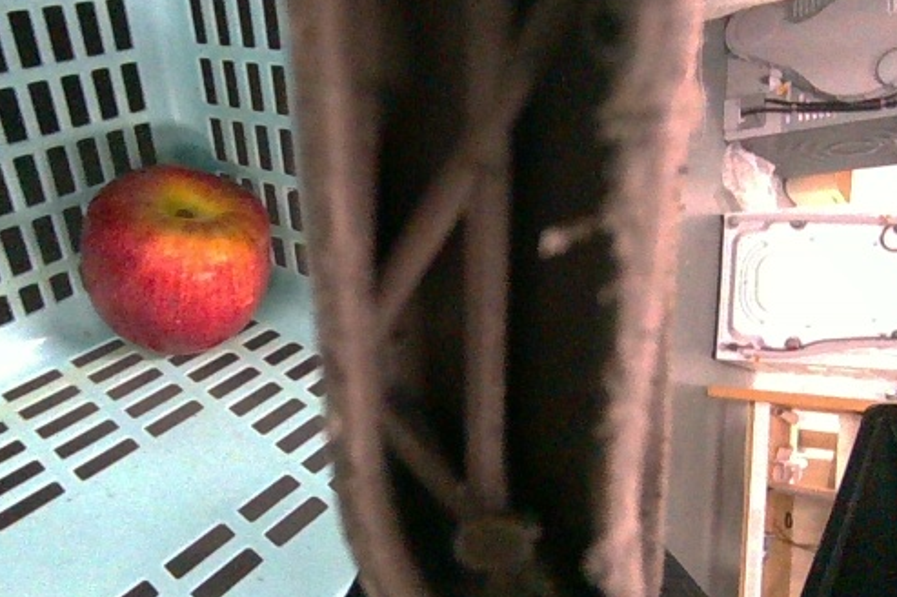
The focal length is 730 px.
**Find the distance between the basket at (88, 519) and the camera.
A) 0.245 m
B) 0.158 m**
A) 0.245 m

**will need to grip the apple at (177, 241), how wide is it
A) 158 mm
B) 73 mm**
B) 73 mm

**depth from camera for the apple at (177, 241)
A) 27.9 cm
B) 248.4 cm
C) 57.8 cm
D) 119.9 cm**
A) 27.9 cm

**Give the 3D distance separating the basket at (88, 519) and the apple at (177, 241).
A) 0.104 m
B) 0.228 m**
A) 0.104 m

